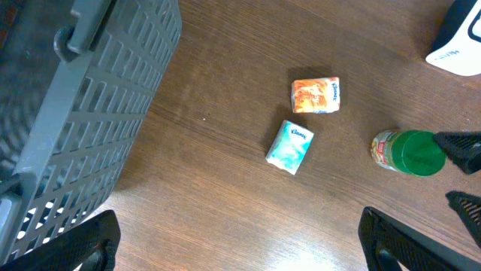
Could you tell me whether the crinkled packet at (x=291, y=144) would fit into a gap 8 cm wide? Answer: yes
need distance the white barcode scanner at (x=455, y=56) to the grey basket at (x=68, y=161)
Roughly is fine. Answer: 54 cm
Which one is more distant from the lens: the grey basket at (x=68, y=161) or the white barcode scanner at (x=455, y=56)? Answer: the white barcode scanner
For this image, determine the depth of the crinkled packet at (x=291, y=144). Roughly is fine. Answer: 39 cm
